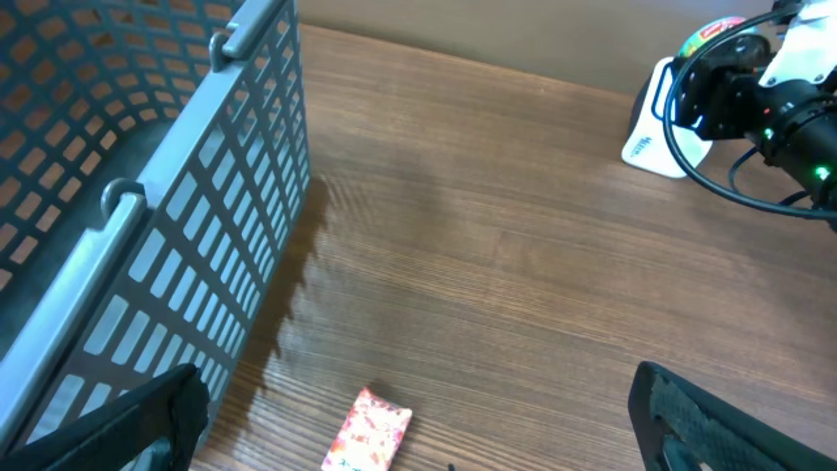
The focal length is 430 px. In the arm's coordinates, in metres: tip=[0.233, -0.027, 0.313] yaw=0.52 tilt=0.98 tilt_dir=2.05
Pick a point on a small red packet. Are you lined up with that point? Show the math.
Small red packet: pixel (364, 446)
Going straight down, the gripper lands at: (397, 454)
Offset right in the image ≈ -0.028 m
Offset up in the image ≈ 0.006 m
Image right, in the arm's axes = (cos(yaw), sin(yaw)) = (cos(0.52), sin(0.52)) = (0.868, 0.497)
Image up, in the arm's axes = (-sin(yaw), cos(yaw)) = (-0.497, 0.868)
Move = offset right × image right + offset up × image up = -0.028 × (0.868, 0.497) + 0.006 × (-0.497, 0.868) = (-0.027, -0.009) m
Target = tip + move = (0.233, -0.027) + (-0.027, -0.009) = (0.206, -0.036) m
Distance to move = √((-0.027)² + (-0.009)²) = 0.028 m
Lined up (within 0.02 m)? 0.028 ≥ 0.02, so no
